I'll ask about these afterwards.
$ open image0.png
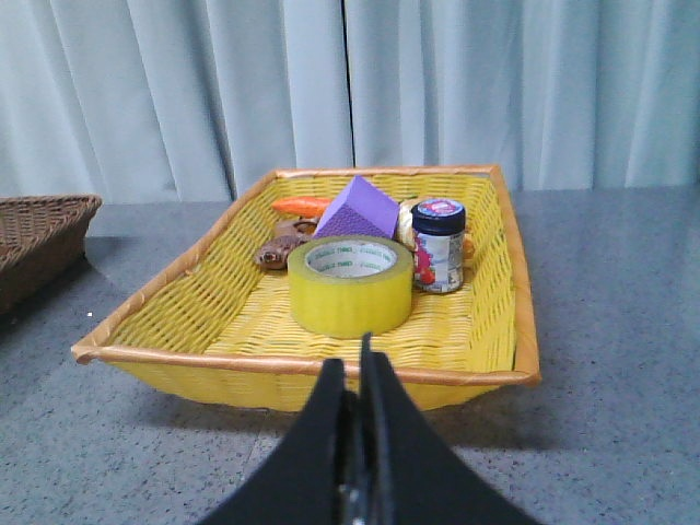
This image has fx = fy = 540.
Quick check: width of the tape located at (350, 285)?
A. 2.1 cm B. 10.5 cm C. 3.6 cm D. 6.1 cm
B
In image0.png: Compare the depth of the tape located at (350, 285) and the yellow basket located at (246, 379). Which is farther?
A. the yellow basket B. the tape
B
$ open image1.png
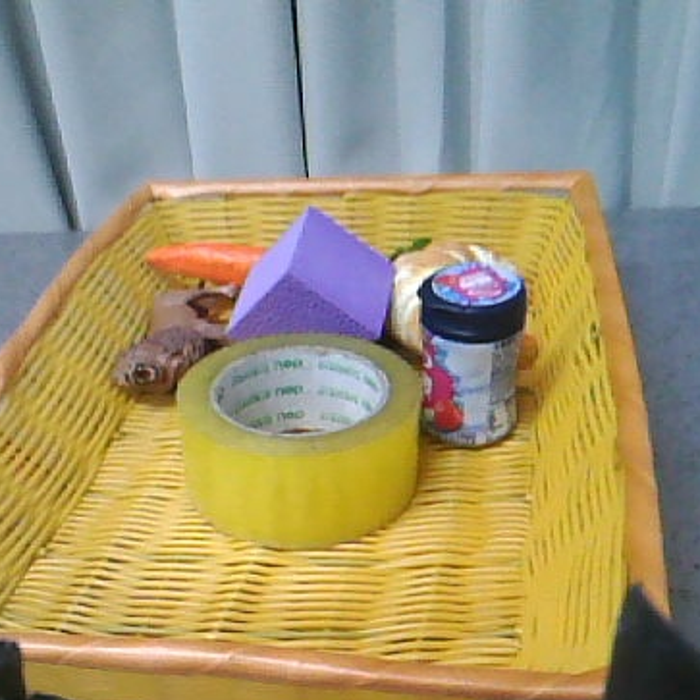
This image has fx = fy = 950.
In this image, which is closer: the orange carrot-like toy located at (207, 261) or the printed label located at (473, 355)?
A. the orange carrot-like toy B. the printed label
B
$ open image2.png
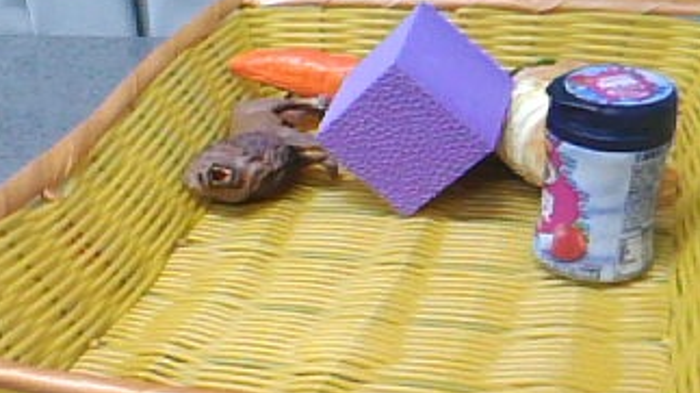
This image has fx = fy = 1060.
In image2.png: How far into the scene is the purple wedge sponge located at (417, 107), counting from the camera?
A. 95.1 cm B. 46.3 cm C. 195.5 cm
B
